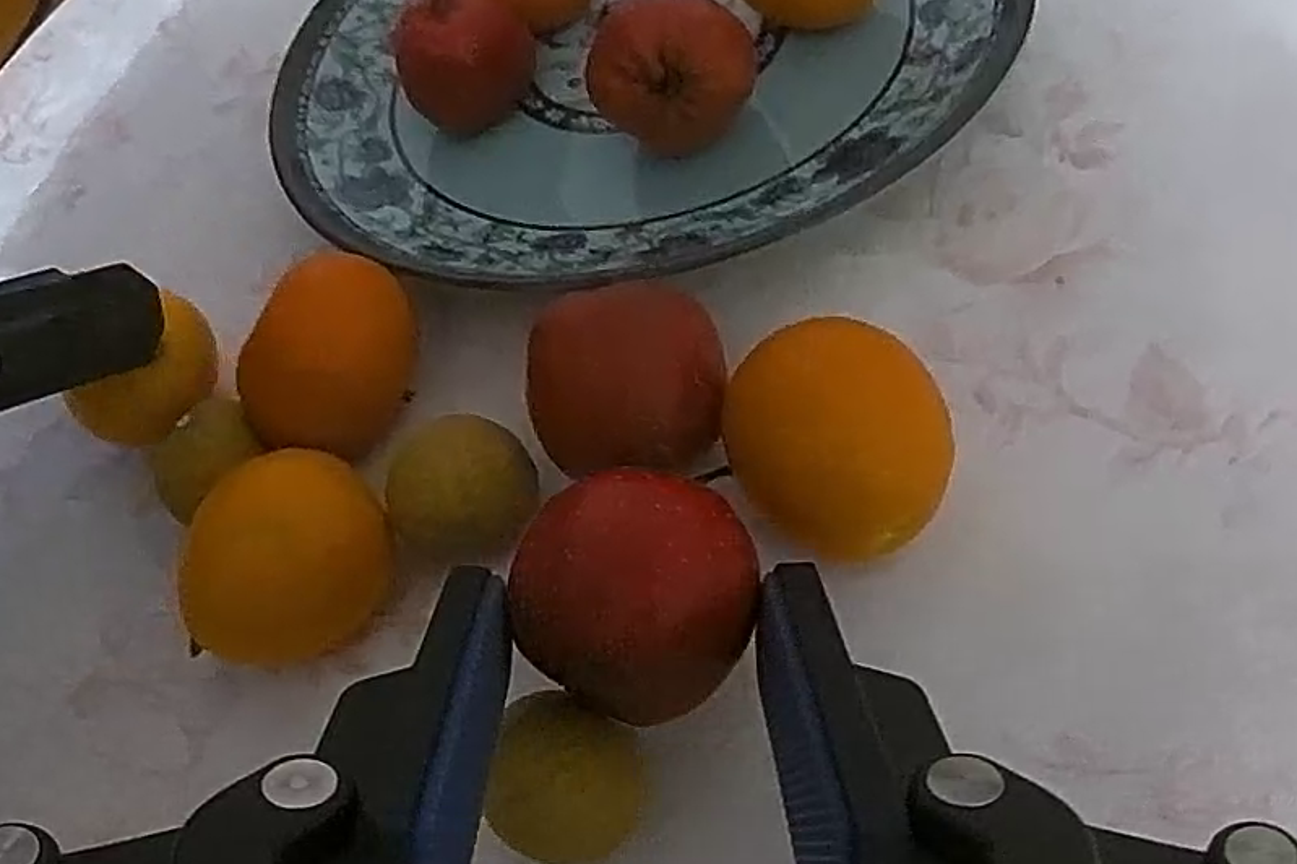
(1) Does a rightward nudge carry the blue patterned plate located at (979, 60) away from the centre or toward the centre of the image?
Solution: Away from the centre.
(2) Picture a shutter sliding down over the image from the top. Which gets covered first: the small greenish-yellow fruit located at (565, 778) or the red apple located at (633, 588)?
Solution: The red apple.
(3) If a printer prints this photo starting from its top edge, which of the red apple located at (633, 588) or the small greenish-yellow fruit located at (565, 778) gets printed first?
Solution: The red apple.
